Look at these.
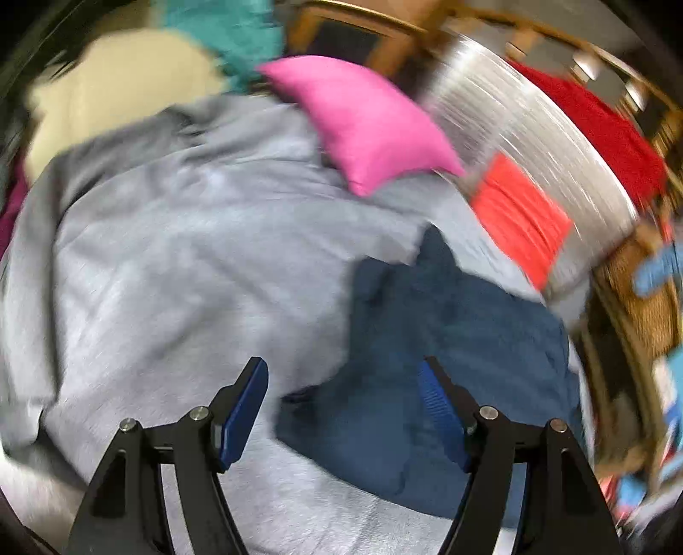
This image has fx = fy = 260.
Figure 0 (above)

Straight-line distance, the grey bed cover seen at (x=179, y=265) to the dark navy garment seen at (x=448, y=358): 0.263 metres.
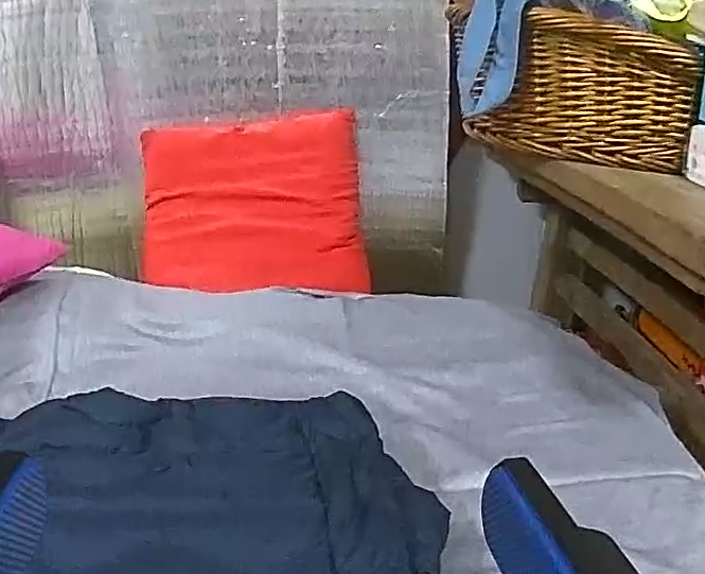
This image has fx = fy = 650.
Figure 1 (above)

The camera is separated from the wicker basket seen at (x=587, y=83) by 0.837 metres.
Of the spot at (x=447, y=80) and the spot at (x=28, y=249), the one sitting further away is the spot at (x=447, y=80).
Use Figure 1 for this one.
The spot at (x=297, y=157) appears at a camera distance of 1.181 metres.
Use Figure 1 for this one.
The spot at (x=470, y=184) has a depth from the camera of 1.348 metres.
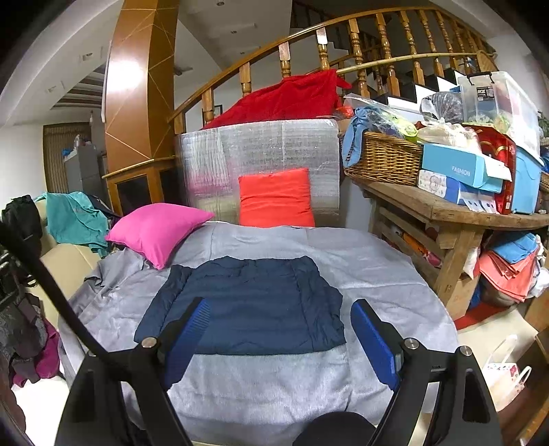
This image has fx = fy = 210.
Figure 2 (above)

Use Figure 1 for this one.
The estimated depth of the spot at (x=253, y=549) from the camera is 0.476 metres.
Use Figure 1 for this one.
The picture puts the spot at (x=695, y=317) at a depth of 0.899 metres.
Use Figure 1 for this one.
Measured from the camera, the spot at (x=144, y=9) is 1.113 metres away.
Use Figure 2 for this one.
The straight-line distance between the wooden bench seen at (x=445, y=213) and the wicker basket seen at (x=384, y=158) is 0.397 metres.
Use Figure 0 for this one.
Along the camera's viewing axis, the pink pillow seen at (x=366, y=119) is 0.348 metres out.
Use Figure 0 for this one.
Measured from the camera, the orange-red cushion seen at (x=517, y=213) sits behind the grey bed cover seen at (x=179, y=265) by 0.484 metres.
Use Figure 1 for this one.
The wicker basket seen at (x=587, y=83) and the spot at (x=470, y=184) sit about 0.521 metres from each other.
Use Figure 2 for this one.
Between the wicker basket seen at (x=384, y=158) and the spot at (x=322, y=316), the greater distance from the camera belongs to the wicker basket seen at (x=384, y=158).
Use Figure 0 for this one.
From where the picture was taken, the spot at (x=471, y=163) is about 0.803 metres away.
